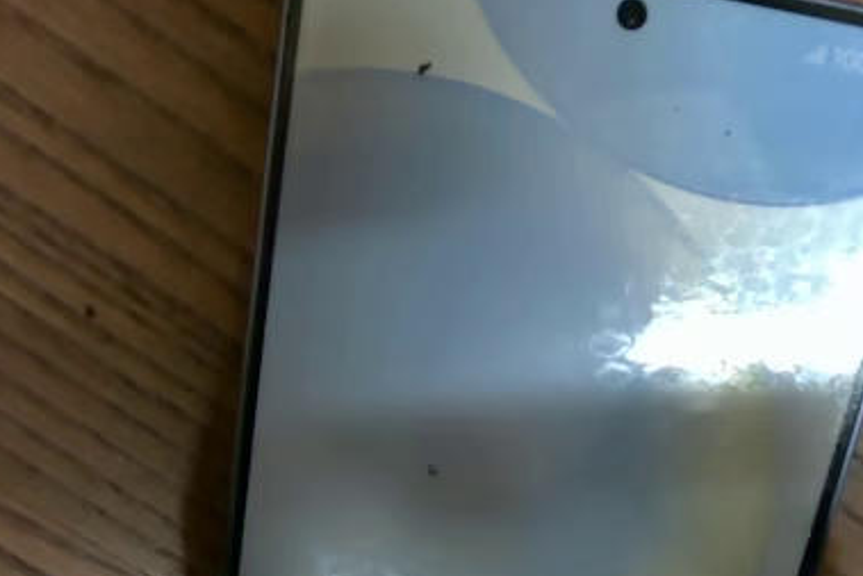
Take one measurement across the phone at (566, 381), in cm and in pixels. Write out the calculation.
Actual span ≈ 7.6 cm
Opposite edges: (248, 347), (859, 414)
Span in the image = √((859 - 248)² + (414 - 347)²) = 615 px
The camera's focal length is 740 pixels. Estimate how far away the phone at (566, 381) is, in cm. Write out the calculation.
Distance from the camera = focal length × actual span / span in the image = 740 × 7.6 / 615 = 9.1 cm
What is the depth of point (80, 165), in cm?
9.3
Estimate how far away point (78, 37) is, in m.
0.09
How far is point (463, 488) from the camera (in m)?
0.09
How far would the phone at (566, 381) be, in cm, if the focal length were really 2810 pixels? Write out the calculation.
Distance from the camera = focal length × actual span / span in the image = 2810 × 7.6 / 615 = 34.7 cm
